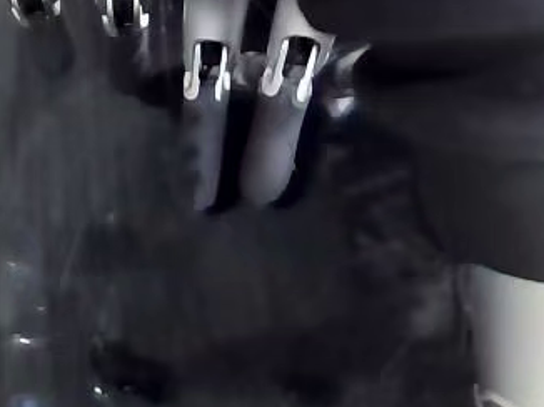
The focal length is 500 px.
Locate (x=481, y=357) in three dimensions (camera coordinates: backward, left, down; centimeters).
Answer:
(-8.8, -3.4, 2.5)

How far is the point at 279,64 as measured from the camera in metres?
0.126

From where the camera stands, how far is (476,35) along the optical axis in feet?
0.170

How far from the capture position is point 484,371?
0.088m

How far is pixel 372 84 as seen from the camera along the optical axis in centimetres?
6.8

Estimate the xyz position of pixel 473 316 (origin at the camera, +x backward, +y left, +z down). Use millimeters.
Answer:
(-86, -32, 18)

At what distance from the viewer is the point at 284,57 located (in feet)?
0.407

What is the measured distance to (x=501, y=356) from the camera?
8.2 cm

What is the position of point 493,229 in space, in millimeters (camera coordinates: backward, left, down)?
(-69, -29, 3)

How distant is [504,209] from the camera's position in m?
0.065

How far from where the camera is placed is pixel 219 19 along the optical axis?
12.5 centimetres

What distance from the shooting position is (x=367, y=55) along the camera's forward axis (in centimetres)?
6.9
